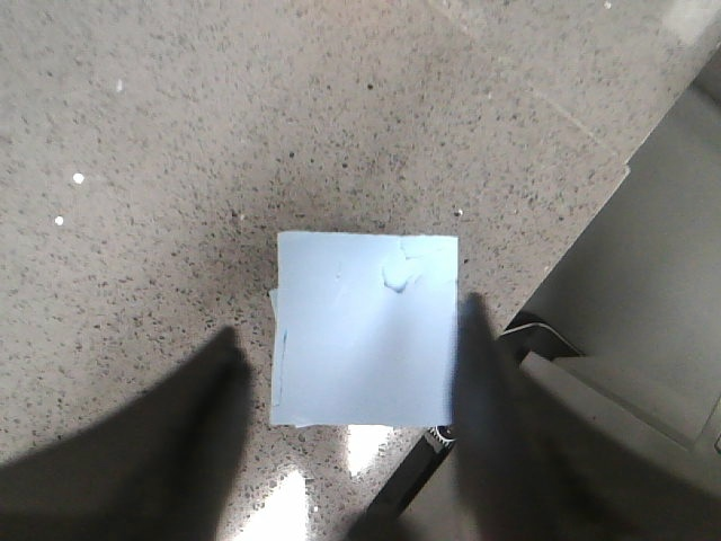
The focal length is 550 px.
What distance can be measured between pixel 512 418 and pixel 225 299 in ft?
0.738

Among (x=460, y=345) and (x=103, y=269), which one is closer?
(x=460, y=345)

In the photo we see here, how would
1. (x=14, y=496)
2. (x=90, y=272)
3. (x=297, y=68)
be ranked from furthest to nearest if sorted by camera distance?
1. (x=297, y=68)
2. (x=90, y=272)
3. (x=14, y=496)

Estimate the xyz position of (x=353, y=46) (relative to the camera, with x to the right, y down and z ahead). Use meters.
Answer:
(-0.005, -0.113, 0.315)

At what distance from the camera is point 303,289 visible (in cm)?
17.5

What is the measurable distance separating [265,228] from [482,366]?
210 millimetres

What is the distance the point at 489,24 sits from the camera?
0.322 m

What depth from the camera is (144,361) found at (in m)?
0.283

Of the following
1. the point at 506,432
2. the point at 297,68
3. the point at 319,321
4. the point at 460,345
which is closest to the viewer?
the point at 506,432

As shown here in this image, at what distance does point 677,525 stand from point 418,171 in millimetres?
257

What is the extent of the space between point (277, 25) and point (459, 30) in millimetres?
104

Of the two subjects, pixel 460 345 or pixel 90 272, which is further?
pixel 90 272

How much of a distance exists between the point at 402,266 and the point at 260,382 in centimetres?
14.1

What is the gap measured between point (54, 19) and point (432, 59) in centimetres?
21.1

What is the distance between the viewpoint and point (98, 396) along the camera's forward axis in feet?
0.918

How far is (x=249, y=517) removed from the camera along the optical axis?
0.904ft

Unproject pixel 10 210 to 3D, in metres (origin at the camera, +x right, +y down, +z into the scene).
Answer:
(-0.183, -0.018, 0.291)

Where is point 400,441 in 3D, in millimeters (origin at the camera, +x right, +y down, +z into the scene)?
(20, 101, 285)

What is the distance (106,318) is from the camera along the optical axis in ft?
0.936

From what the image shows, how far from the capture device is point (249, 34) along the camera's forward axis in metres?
0.313

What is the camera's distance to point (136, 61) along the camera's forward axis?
0.307 meters

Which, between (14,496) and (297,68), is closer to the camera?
(14,496)

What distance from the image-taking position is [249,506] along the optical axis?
10.88 inches
